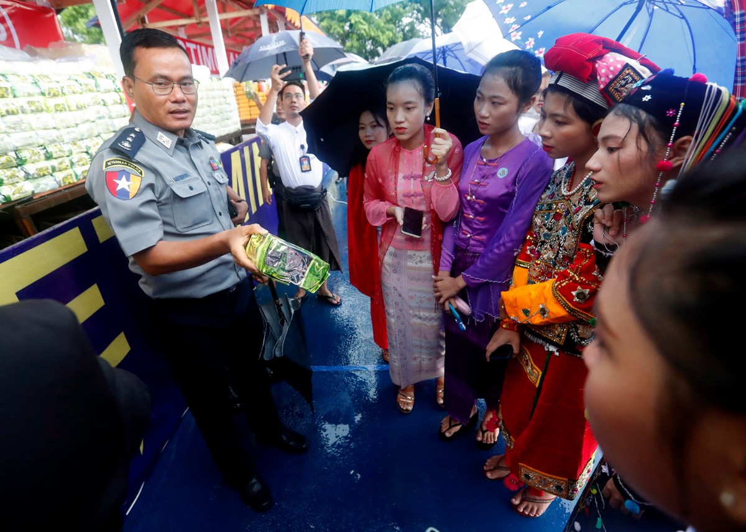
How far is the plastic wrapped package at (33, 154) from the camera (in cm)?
211.5
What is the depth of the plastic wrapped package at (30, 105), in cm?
208.4
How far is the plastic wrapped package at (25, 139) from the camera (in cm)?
205.7
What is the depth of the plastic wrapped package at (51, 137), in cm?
221.1
